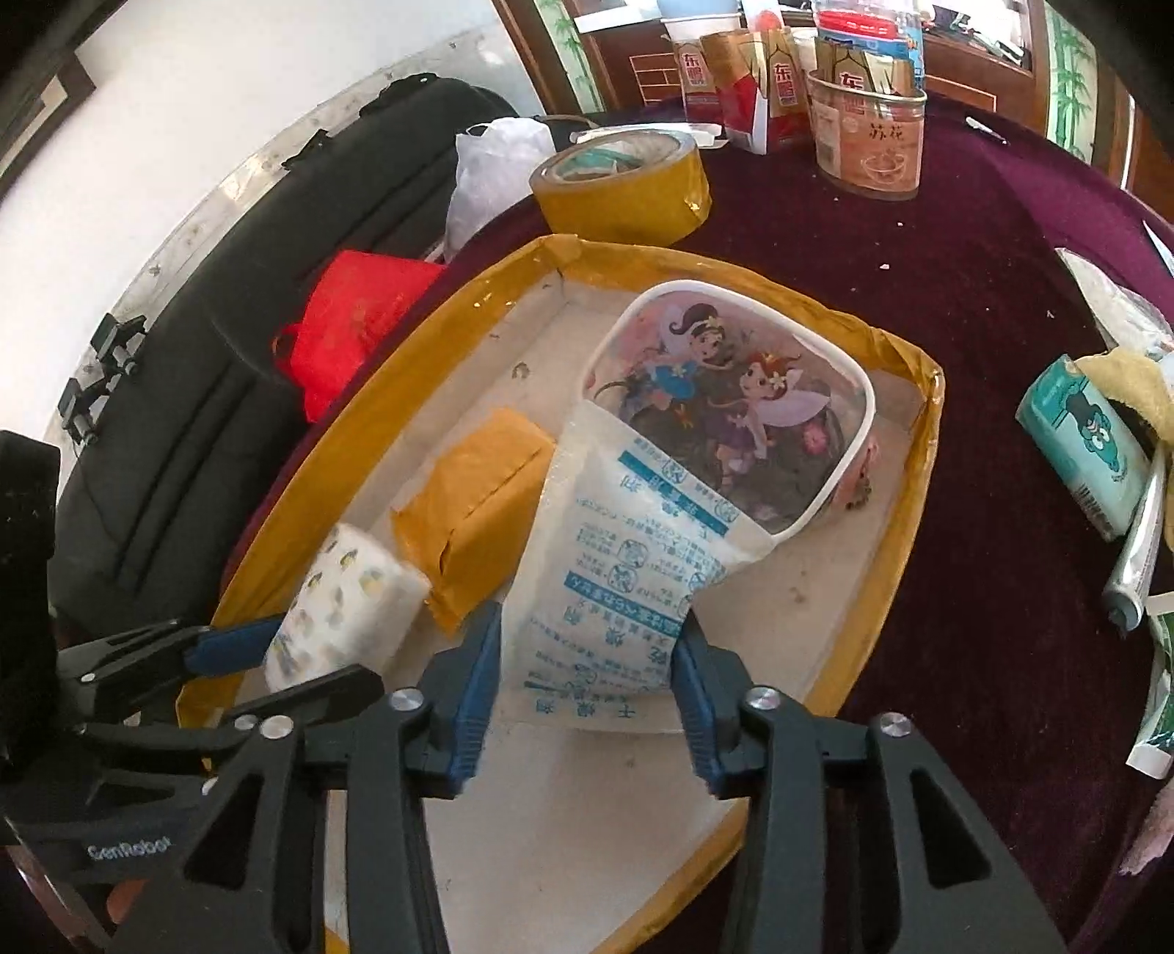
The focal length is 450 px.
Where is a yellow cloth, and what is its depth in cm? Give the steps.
Position in the image: (467, 528)
Edges: (427, 575), (543, 432)
Size in the image = sqrt((543 - 427)^2 + (575 - 432)^2) = 184 px
True size ≈ 6.3 cm
Distance from the camera = focal length * true size / size in the image = 450 * 6.3 / 184 = 15.4 cm
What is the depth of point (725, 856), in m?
0.076
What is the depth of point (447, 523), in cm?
14.8
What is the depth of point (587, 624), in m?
0.107
